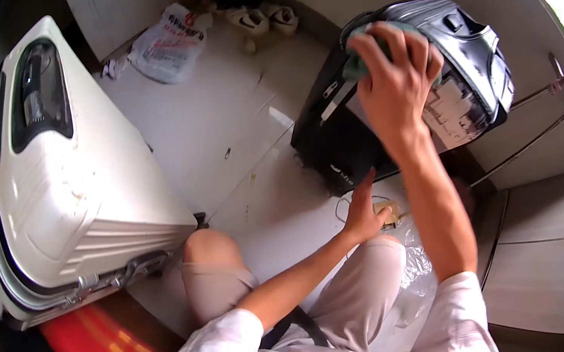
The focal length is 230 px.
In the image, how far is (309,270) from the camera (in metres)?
0.399

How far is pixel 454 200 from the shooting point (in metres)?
0.238

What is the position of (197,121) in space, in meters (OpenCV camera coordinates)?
(-0.328, -0.206, 0.829)

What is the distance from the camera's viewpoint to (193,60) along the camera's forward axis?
872 mm

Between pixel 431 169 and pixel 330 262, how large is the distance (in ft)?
0.824

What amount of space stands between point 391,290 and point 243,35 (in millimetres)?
1102

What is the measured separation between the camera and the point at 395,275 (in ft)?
1.439

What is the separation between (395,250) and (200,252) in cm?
39.3

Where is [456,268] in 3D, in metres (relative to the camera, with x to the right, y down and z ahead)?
(0.240, 0.133, 0.237)

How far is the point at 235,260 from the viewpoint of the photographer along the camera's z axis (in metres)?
0.403

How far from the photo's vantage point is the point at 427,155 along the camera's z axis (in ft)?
0.781

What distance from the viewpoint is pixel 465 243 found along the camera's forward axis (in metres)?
0.230

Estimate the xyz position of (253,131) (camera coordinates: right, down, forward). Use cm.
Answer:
(-10.9, -16.9, 86.5)

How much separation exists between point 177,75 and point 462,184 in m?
1.345

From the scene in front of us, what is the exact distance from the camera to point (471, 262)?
23.1 centimetres

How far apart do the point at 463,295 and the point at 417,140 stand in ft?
0.709

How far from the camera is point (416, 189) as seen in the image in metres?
0.259
